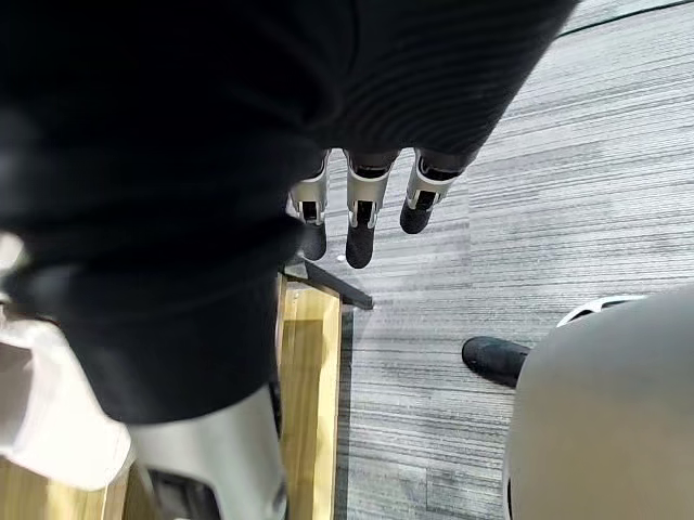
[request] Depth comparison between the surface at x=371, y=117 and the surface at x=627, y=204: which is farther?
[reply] the surface at x=627, y=204
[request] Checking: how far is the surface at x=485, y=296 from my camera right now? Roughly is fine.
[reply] 552 millimetres
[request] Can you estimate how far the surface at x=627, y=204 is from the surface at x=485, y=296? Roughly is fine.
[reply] 251 millimetres
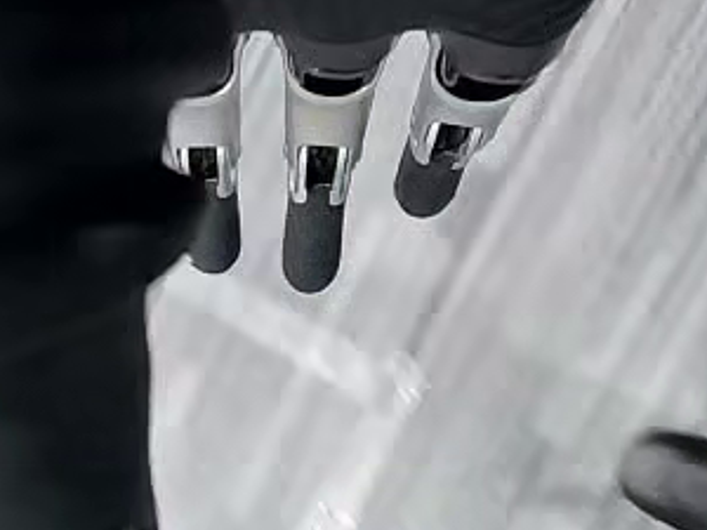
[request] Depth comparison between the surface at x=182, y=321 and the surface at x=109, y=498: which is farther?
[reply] the surface at x=182, y=321
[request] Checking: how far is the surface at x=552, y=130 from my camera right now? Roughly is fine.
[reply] 553 millimetres
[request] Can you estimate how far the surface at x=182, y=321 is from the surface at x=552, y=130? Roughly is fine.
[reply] 333 millimetres
